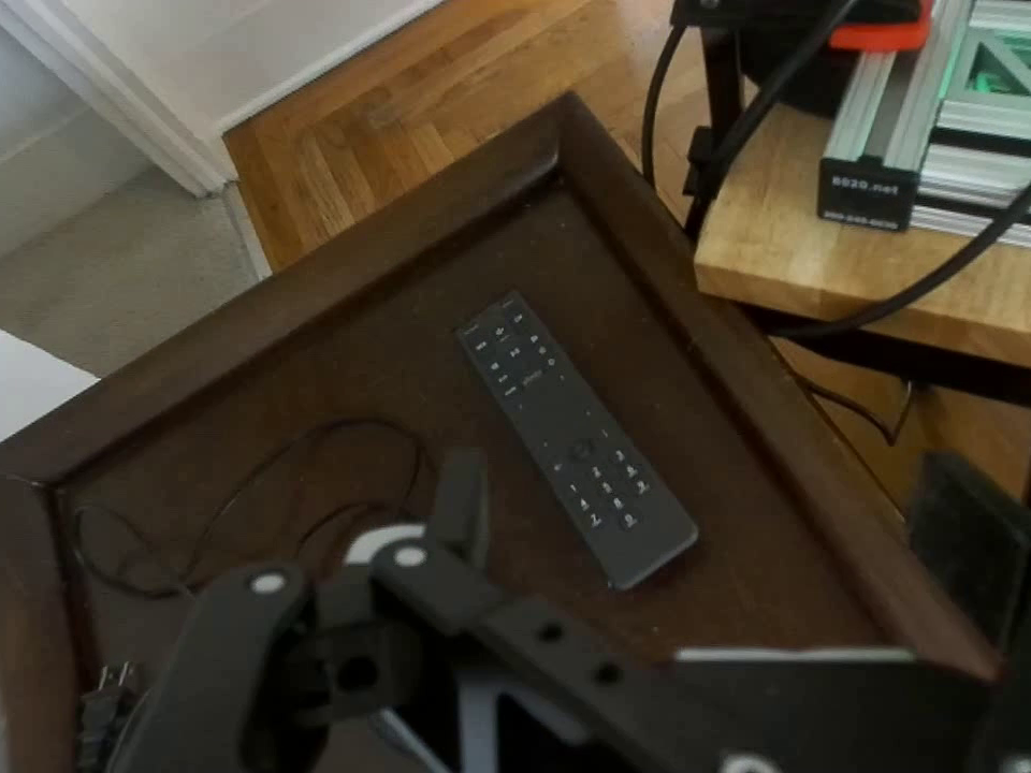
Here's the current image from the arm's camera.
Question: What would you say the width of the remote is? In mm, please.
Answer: 43mm

